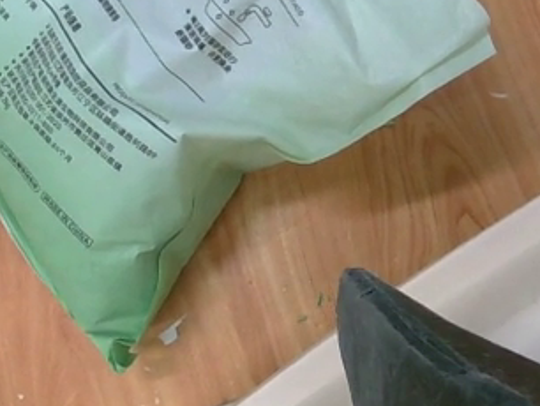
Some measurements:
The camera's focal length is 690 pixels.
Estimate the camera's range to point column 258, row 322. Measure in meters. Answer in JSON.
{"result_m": 0.331}

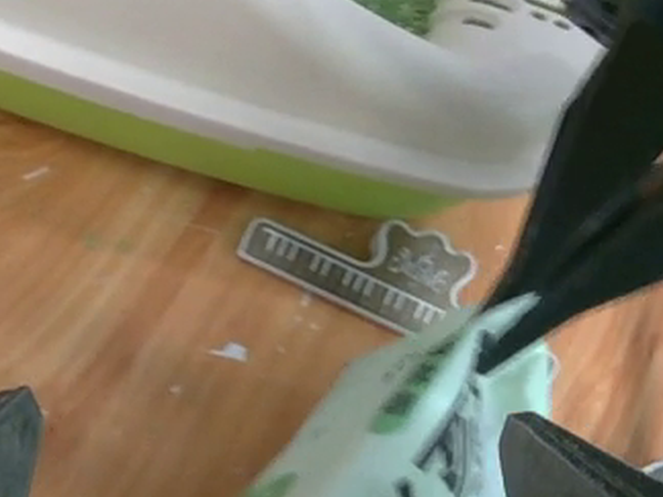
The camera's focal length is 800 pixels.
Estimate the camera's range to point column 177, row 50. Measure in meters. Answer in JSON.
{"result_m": 0.266}

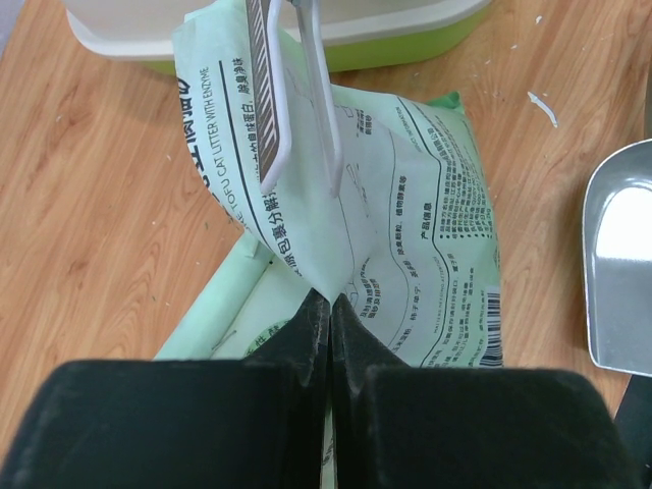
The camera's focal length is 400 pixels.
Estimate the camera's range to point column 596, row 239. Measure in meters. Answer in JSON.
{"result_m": 0.259}

